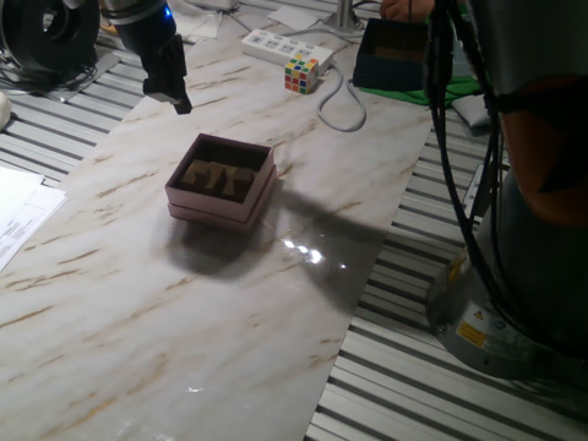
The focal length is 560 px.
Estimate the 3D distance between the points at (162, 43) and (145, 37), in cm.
2.4
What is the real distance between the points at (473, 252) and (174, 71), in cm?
46.7
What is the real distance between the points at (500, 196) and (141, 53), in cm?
49.2
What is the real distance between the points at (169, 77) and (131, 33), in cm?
9.2
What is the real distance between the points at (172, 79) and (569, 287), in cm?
57.5
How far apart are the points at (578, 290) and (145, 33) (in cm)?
62.1
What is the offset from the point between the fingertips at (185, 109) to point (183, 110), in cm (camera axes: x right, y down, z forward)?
-0.1, 0.6, -2.2
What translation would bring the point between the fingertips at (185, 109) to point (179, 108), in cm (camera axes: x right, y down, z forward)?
-0.6, 0.3, -2.4
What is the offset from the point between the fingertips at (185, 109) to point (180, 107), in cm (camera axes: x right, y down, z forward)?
-0.4, 0.2, -2.6
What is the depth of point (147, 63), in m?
0.75
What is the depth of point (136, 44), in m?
0.73
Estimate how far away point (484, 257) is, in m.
0.69
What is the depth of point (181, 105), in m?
0.83
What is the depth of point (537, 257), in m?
0.66
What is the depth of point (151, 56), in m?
0.74
